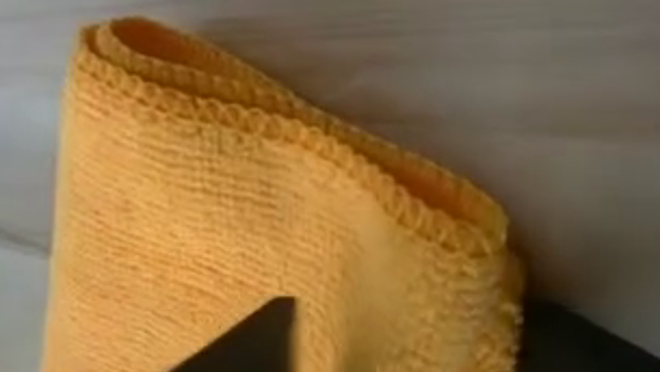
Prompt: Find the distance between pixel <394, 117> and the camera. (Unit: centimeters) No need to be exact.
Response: It's 11 cm away.

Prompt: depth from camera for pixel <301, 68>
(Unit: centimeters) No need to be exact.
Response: It's roughly 11 cm from the lens.

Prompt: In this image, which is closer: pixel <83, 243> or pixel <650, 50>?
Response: Pixel <650, 50> is closer.

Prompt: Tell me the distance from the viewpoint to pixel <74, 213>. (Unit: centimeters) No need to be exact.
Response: Close to 12 cm.

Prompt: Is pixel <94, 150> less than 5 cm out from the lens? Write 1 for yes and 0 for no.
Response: 0

